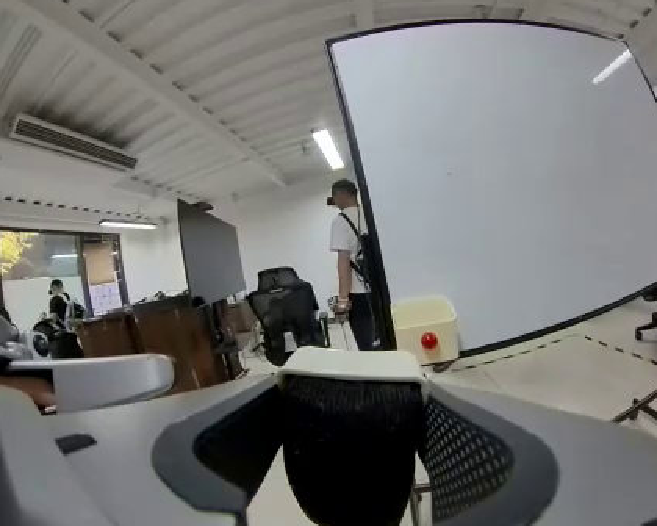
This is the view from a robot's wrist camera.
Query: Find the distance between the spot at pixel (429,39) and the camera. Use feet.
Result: I'd estimate 1.5 feet.
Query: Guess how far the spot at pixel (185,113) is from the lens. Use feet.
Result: Close to 6.1 feet.
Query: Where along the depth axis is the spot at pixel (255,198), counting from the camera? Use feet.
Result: It's about 13.2 feet away.
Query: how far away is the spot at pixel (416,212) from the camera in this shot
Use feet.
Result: 1.6 feet.
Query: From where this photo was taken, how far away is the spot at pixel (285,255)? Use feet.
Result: It's about 13.0 feet away.
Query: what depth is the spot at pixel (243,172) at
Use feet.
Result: Its depth is about 11.8 feet.
